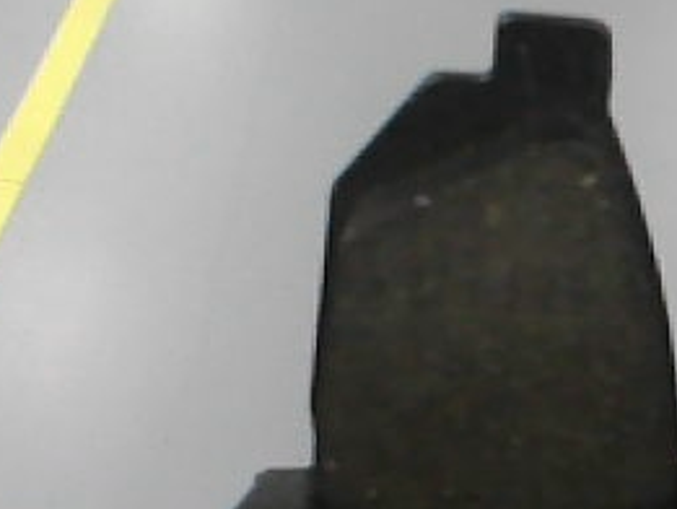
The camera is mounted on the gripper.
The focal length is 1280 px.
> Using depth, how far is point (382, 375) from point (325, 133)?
168 centimeters.
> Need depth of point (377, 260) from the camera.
12 centimeters.
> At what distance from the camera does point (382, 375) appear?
12 centimeters.
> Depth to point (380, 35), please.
197 centimeters.
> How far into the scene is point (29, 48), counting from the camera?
191 centimeters.
